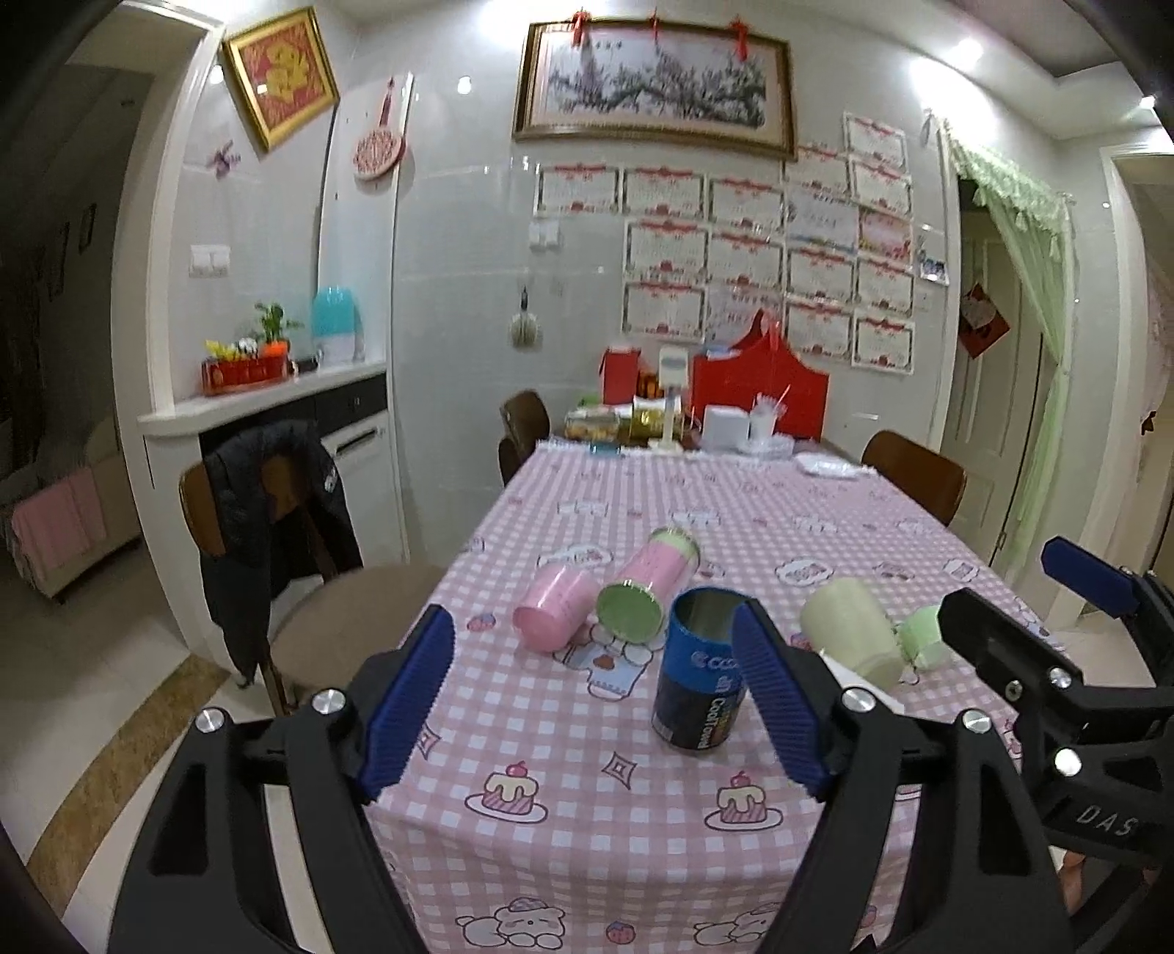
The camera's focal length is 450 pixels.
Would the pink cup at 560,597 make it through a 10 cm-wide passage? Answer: yes
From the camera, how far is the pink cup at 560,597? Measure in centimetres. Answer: 39.3 cm
